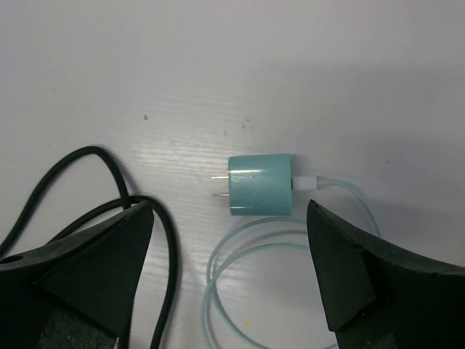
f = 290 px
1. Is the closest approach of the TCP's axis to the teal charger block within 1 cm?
no
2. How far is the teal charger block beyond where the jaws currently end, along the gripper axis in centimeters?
3.6
